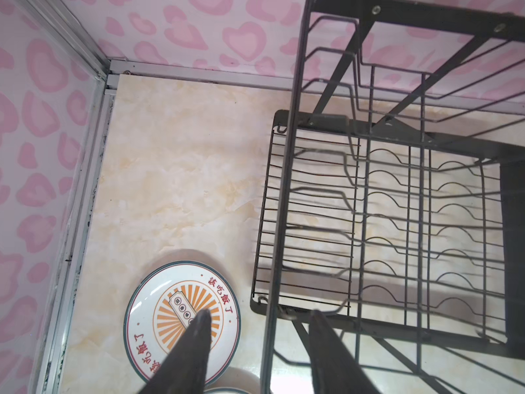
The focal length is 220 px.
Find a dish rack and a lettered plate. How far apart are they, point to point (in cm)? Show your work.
Dish rack: pixel (407, 194), depth ≈ 38.4 cm
Lettered plate: pixel (184, 288), depth ≈ 35.8 cm
Difference in the image plane ≈ 40.6 cm
Depth difference = 38.4 - 35.8 = 2.6 cm
Distance = √(difference in the image plane² + depth difference²) = √(40.6² + 2.6²) = 40.7 cm
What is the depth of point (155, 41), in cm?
38.9
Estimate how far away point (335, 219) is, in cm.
38.2
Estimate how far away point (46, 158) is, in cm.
37.2
